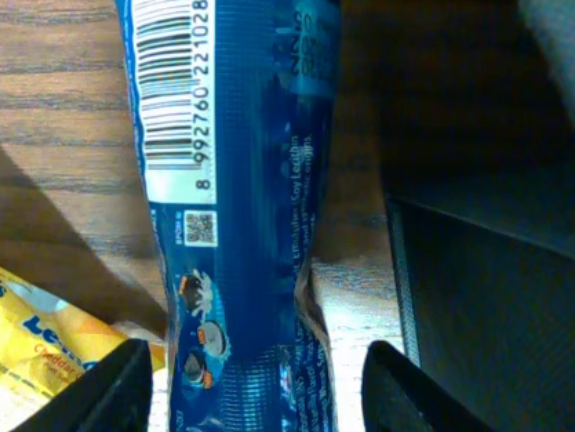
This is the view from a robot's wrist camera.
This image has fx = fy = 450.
**Estimate depth: the blue packet near 236,191.**
7.2 cm

**What's the z-distance of pixel 122,174 from the camera?**
11.4 cm

**Check whether the distance from the camera to pixel 377,54 is below 20 cm. Yes or no?**
Yes

